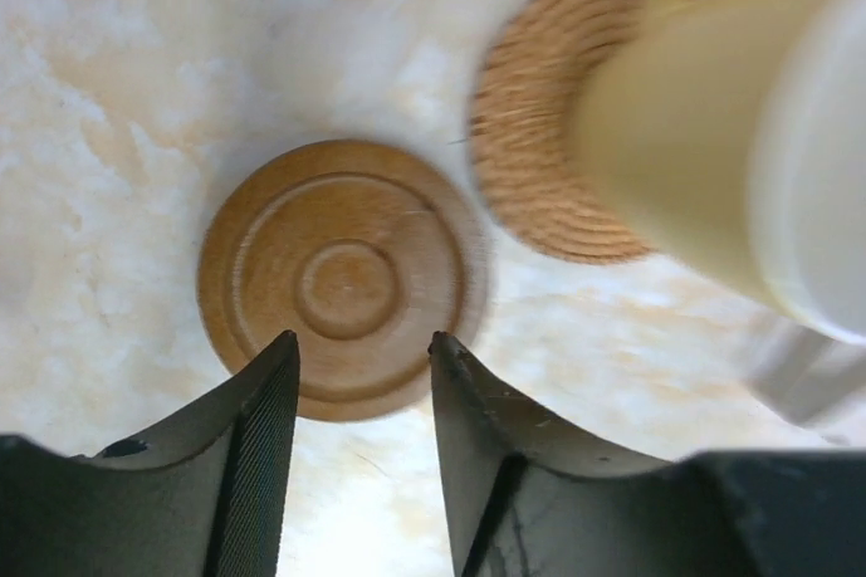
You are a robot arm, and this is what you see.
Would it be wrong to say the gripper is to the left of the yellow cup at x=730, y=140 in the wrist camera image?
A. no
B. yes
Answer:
A.
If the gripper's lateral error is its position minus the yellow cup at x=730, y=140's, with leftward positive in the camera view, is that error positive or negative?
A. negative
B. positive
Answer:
B.
